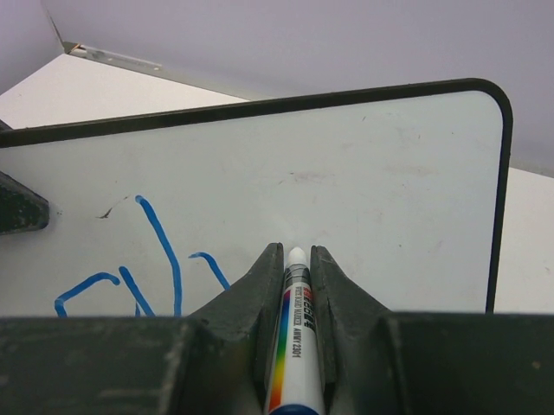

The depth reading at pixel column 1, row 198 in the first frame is 141 millimeters.
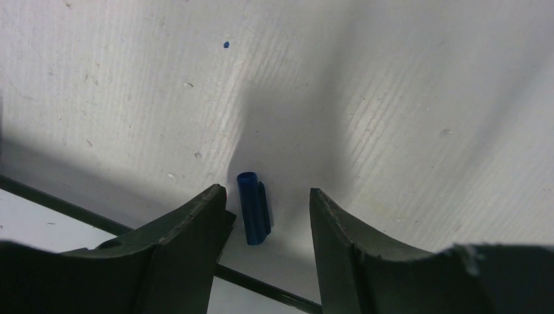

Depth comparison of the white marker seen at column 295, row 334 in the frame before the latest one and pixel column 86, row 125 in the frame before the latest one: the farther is pixel column 86, row 125 in the frame before the latest one.
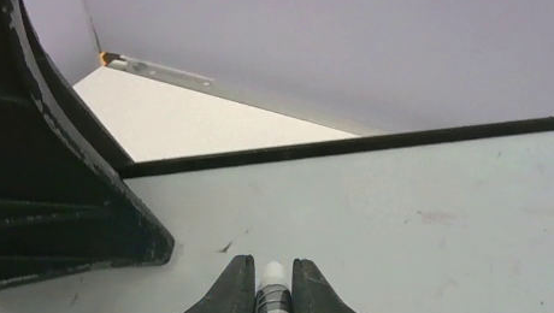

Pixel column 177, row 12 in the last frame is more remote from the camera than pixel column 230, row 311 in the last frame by 651 millimeters.
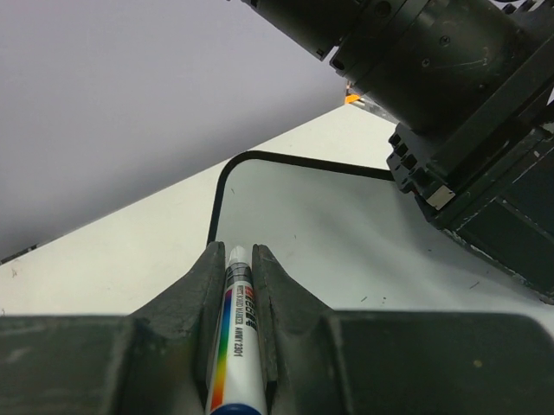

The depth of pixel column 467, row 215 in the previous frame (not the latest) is 206 millimeters.
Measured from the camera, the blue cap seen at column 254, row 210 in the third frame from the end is 156 millimeters away.
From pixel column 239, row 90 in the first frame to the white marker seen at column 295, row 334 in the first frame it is 634 millimeters.
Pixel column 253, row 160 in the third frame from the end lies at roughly 153 millimeters from the camera.
